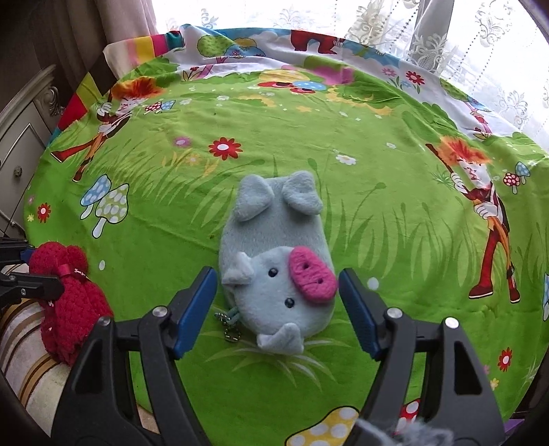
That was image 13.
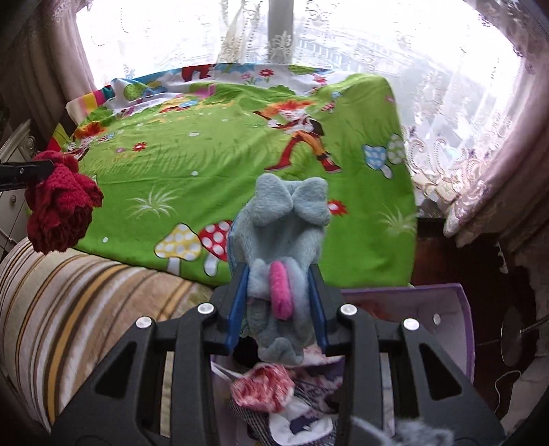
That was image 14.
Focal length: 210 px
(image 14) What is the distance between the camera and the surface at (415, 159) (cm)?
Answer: Maybe 68.3 cm.
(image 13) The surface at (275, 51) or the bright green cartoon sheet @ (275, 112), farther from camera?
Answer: That would be the surface at (275, 51).
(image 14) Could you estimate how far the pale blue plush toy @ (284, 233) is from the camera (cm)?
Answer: Roughly 13.4 cm from the viewpoint.
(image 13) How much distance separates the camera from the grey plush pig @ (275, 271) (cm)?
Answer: Maybe 11.9 cm.
